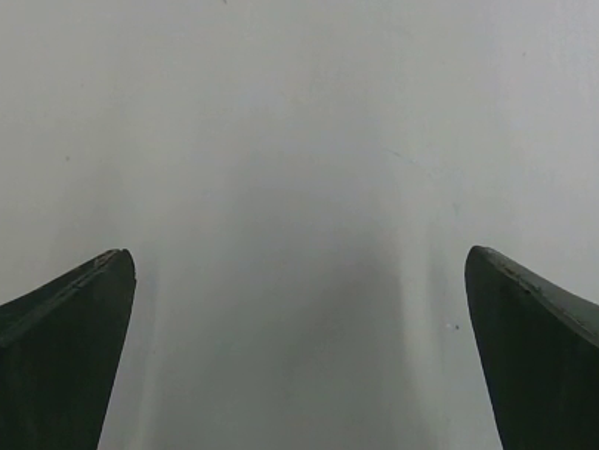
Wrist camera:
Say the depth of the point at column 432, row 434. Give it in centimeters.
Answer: Its depth is about 17.1 centimeters.
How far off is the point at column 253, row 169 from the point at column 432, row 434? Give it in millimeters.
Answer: Roughly 101 millimeters in a straight line.
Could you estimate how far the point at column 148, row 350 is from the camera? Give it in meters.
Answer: 0.180 meters or so.
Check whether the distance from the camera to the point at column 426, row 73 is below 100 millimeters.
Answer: No.
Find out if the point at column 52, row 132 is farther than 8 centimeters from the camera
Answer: Yes.
